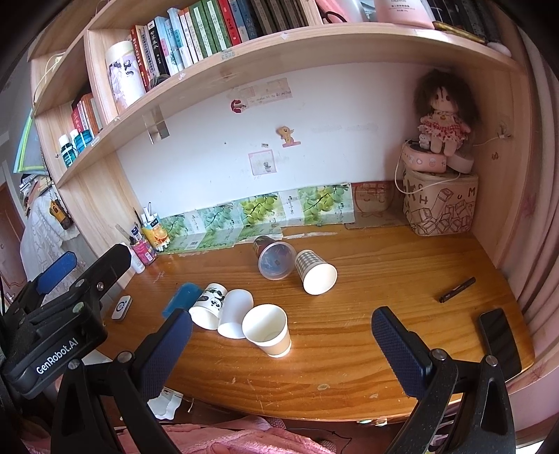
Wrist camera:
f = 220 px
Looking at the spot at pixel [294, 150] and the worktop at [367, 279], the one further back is the spot at pixel [294, 150].
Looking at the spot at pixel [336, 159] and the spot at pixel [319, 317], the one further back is the spot at pixel [336, 159].
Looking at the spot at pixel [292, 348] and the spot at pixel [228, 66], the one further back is the spot at pixel [292, 348].
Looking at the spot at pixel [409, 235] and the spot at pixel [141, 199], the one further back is the spot at pixel [141, 199].
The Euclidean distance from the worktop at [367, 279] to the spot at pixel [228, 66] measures 46 centimeters.
